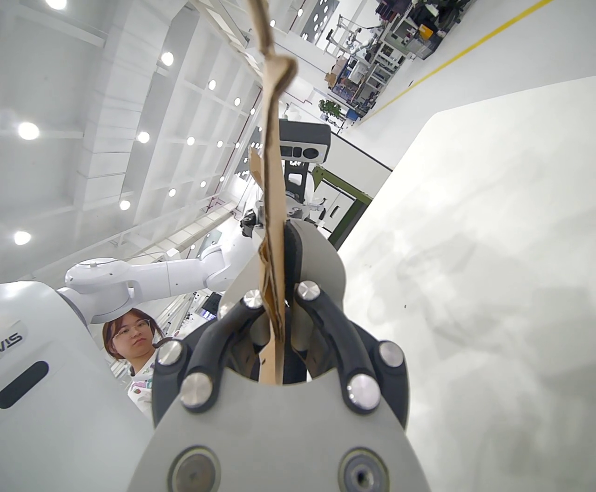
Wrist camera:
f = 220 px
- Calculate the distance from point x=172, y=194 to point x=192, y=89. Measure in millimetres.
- 2338 mm
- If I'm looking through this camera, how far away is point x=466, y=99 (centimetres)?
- 139.4 cm
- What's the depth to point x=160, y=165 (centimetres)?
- 466.3 cm
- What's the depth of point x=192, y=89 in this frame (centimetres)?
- 434.7 cm
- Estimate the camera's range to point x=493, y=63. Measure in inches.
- 50.7 in
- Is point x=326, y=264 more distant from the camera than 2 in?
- yep
